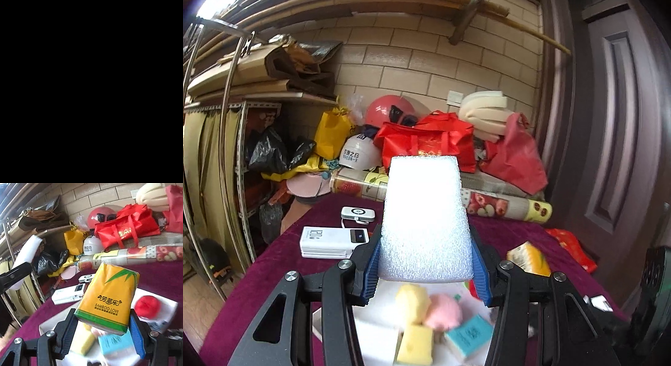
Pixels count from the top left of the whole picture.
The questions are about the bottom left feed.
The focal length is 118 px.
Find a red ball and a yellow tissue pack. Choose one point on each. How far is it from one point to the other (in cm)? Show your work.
Red ball: pixel (147, 306), depth: about 26.7 cm
Yellow tissue pack: pixel (108, 298), depth: about 11.2 cm
Difference across the image: about 11.4 cm
Depth difference = 26.7 - 11.2 = 15.5 cm
Straight-line distance = sqrt(difference across the image^2 + depth difference^2) = sqrt(11.4^2 + 15.5^2) = 19.2 cm
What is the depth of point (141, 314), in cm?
26.9
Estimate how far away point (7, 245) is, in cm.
82.7
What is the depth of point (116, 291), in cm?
11.6
